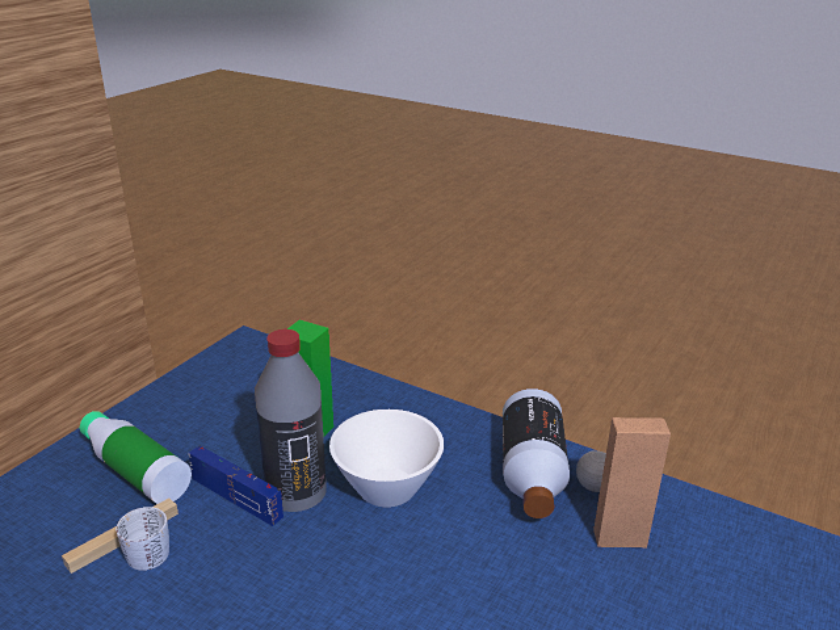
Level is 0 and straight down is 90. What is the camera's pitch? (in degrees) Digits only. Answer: 29
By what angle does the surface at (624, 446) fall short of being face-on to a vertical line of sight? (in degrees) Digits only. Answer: 90
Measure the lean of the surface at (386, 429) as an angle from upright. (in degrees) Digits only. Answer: 25
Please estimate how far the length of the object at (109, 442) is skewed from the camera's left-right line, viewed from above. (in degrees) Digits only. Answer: 40
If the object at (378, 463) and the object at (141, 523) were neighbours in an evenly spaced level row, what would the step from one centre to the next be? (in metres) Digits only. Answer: 0.246
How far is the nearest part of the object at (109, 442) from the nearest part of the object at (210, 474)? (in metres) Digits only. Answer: 0.008
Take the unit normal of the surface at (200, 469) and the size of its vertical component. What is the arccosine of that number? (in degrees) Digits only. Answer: 90
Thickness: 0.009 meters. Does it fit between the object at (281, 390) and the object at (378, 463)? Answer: No
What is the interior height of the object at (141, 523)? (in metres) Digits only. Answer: 0.036
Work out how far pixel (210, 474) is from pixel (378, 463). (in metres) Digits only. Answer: 0.177
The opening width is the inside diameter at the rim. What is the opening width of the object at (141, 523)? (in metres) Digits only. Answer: 0.042
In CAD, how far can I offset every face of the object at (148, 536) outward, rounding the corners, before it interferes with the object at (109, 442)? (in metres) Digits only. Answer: 0.035
